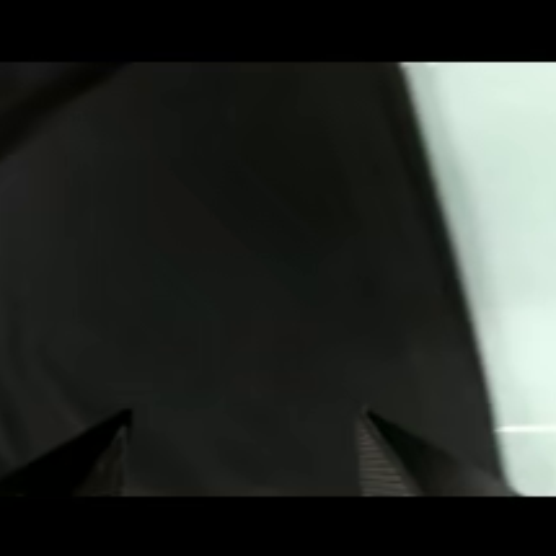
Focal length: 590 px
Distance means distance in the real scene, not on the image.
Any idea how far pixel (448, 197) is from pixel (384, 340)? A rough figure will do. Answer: About 54 millimeters
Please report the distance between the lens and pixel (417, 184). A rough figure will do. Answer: About 191 millimeters
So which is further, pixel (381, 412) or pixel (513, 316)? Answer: Pixel (381, 412)
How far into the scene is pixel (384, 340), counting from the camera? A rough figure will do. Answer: About 211 millimeters
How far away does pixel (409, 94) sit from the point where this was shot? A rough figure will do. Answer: About 185 millimeters
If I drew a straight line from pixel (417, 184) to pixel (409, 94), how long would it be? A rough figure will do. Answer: About 27 millimeters
